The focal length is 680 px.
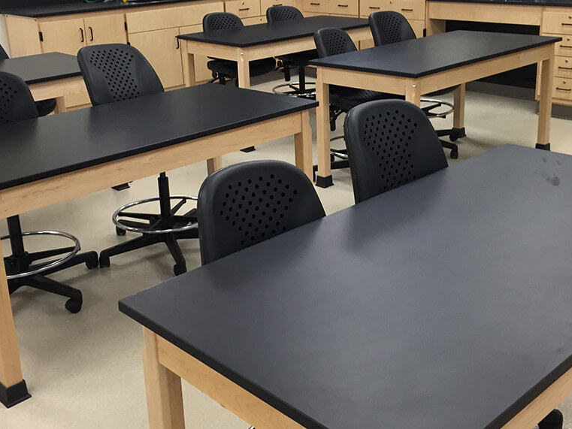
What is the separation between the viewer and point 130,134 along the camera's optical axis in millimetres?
2572

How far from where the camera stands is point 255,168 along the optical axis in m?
1.76

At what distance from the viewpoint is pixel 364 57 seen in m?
4.02

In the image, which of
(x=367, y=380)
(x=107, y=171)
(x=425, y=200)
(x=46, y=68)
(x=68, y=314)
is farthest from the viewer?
(x=46, y=68)

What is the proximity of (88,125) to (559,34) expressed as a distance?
4.11m

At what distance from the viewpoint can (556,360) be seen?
1135 millimetres

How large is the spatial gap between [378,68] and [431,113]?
1.13 m

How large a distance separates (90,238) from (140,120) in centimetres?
105

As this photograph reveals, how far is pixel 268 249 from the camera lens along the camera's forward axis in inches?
63.2

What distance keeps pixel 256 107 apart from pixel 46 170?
1028 millimetres

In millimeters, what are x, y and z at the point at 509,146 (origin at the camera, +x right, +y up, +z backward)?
(772, 236, -2345)

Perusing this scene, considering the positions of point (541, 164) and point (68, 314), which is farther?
point (68, 314)

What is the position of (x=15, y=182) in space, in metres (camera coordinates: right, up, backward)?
(-0.84, 0.10, -2.10)

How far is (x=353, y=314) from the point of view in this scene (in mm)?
1299

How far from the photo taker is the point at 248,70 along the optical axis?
15.6ft

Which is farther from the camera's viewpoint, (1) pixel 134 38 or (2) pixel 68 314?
(1) pixel 134 38

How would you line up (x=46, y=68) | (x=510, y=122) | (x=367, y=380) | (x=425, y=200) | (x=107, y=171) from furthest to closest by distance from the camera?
(x=510, y=122)
(x=46, y=68)
(x=107, y=171)
(x=425, y=200)
(x=367, y=380)

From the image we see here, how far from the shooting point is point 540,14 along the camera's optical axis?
17.9 ft

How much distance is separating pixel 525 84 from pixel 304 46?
2.27 m

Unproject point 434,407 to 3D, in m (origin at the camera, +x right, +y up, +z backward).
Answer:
(0.22, -0.29, -1.02)

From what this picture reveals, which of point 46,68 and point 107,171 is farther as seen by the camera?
point 46,68

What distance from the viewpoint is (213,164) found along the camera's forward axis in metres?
3.78

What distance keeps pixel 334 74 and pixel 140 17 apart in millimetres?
2975
